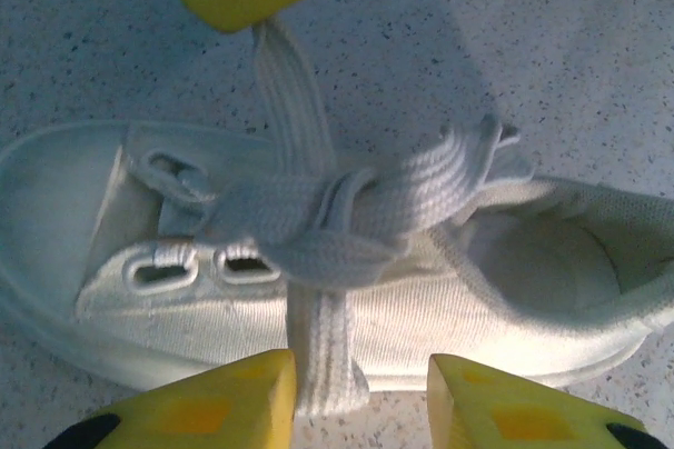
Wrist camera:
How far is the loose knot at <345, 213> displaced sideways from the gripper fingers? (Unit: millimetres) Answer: left by 4
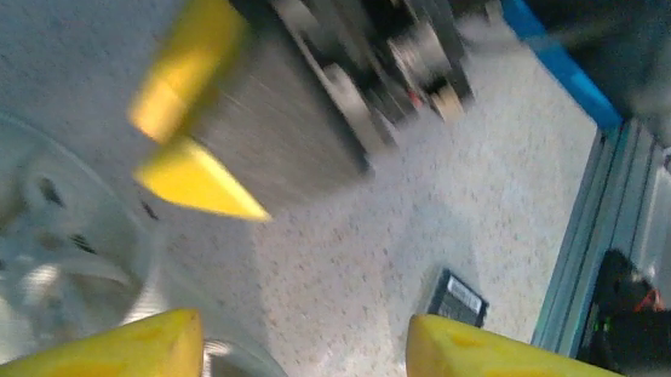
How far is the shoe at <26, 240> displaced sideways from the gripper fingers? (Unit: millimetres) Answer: left by 117
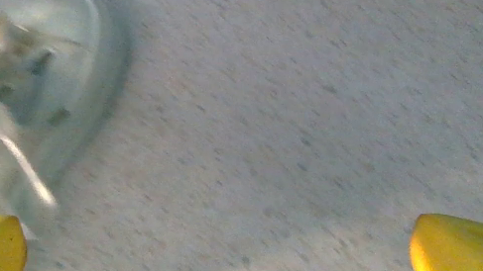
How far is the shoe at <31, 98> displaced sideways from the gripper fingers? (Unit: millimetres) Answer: left by 102
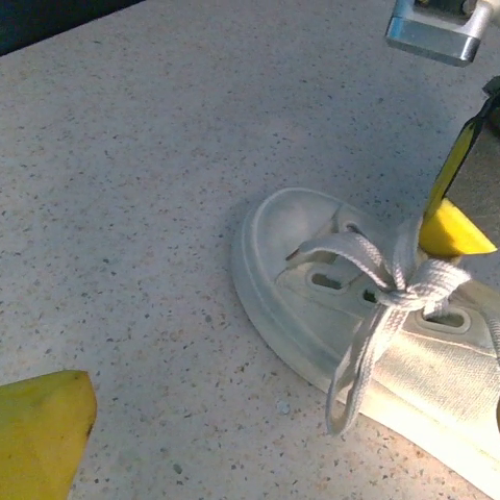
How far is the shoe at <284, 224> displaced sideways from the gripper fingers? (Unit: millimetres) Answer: left by 7
